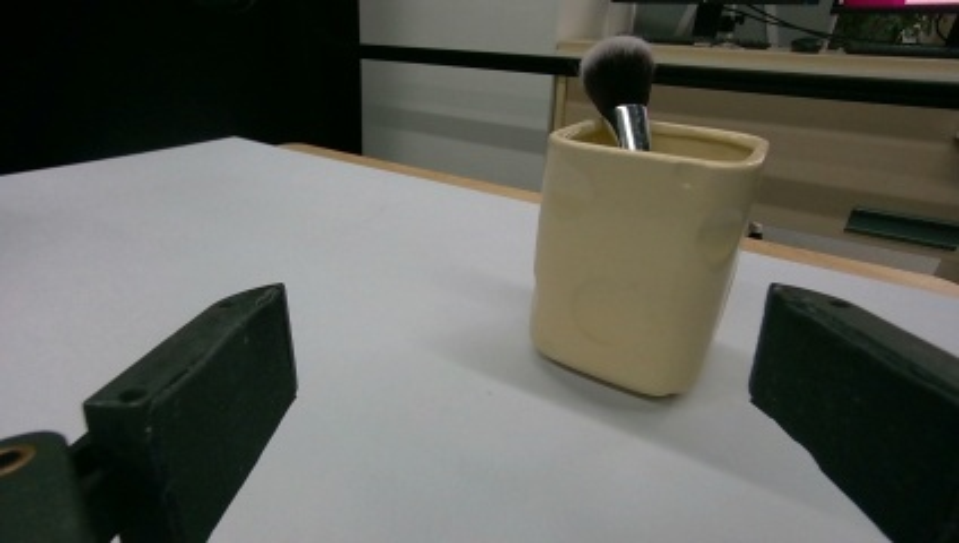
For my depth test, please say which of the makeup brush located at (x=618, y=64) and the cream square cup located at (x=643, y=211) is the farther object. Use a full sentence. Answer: Checking the makeup brush located at (x=618, y=64) against the cream square cup located at (x=643, y=211), the farther from the camera turns out to be the makeup brush.
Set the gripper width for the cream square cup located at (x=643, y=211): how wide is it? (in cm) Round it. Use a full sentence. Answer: Side to side, the width of the cream square cup located at (x=643, y=211) is about 8 centimetres.
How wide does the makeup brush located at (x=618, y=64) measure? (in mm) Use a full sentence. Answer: The real-world width of the makeup brush located at (x=618, y=64) is close to 29 millimetres.
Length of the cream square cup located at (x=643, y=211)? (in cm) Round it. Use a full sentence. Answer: Measured along its longest side, the cream square cup located at (x=643, y=211) is about 13 centimetres.
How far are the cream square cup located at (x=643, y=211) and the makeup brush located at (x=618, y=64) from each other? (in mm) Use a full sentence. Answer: The Euclidean distance from the cream square cup located at (x=643, y=211) to the makeup brush located at (x=618, y=64) measures 87 millimetres.
